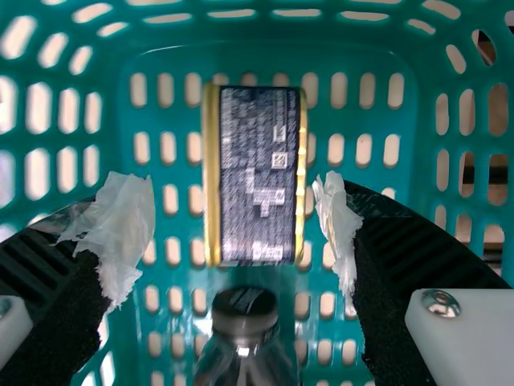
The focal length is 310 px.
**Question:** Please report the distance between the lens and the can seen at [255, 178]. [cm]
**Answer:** 15.5 centimeters.

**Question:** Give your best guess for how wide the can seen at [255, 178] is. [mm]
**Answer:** 51 millimeters.

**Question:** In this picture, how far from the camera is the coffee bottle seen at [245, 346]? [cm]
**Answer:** 17.3 centimeters.

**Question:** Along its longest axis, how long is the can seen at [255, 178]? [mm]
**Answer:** 88 millimeters.

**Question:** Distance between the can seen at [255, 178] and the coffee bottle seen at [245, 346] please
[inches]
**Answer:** 3.7 inches.

